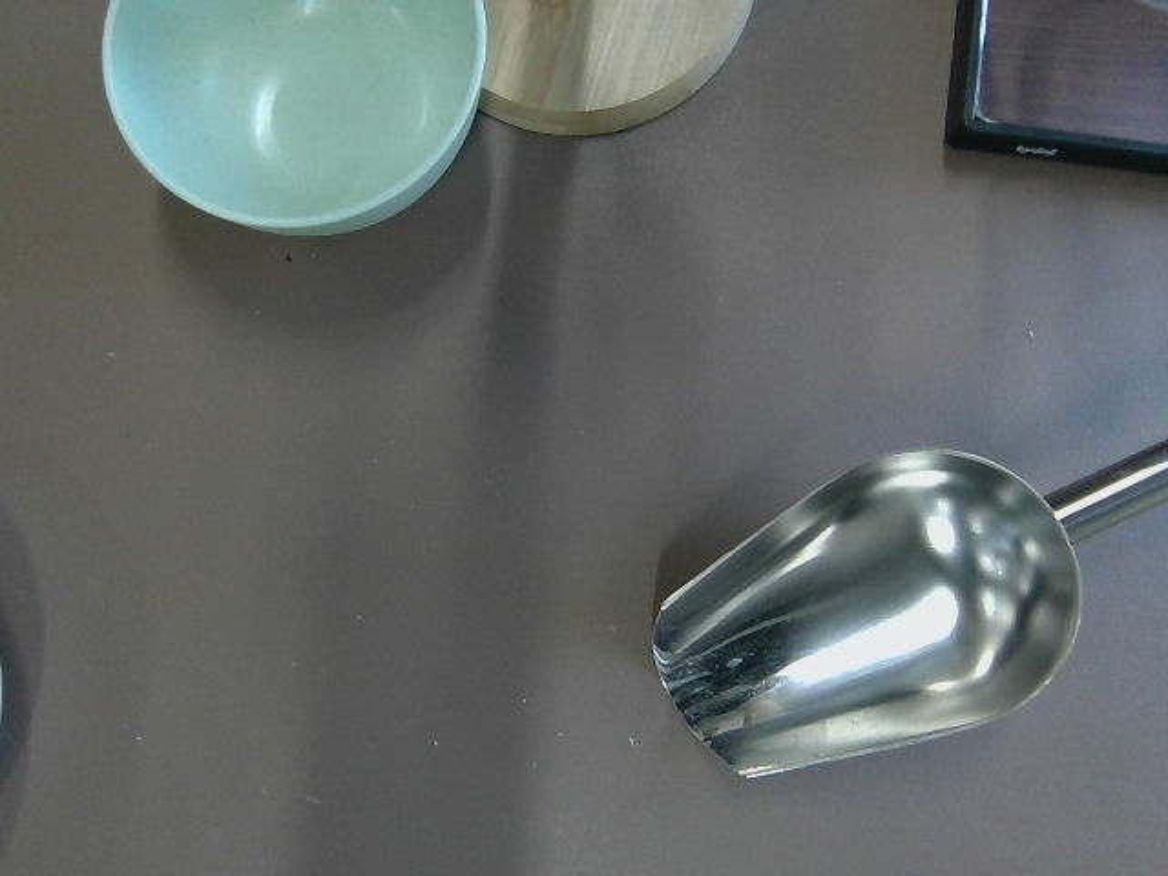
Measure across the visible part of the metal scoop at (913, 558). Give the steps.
Actual size: about 9.8 cm
Opposite edges: (886, 456), (958, 728)
Size in pixels = sqrt((958 - 886)^2 + (728 - 456)^2) = 281 px
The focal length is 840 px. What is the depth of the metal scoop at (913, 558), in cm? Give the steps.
Distance from the camera = focal length * actual size / size in pixels = 840 * 9.8 / 281 = 29.3 cm
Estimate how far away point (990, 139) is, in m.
0.336
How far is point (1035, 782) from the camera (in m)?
0.319
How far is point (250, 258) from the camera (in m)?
0.343
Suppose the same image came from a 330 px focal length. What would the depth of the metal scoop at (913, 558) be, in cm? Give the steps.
Distance from the camera = focal length * actual size / size in pixels = 330 * 9.8 / 281 = 11.5 cm
